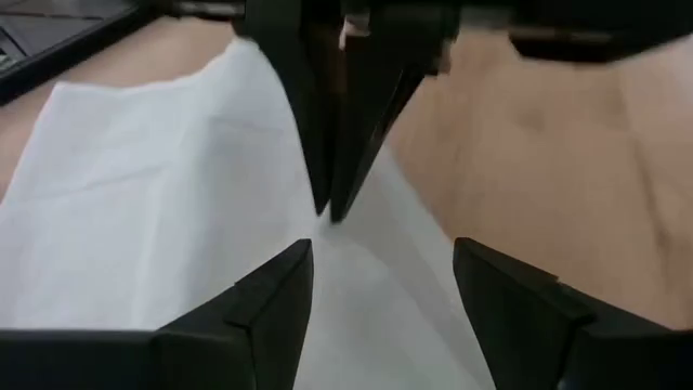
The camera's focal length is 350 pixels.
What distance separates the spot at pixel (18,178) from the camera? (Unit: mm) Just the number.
238
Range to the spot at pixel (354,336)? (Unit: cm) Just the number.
14.2
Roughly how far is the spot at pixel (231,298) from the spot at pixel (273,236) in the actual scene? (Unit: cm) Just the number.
11.6
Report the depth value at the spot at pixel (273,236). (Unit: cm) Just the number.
18.3
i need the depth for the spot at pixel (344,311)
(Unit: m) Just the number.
0.150
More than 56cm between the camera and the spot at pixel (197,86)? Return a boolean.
false
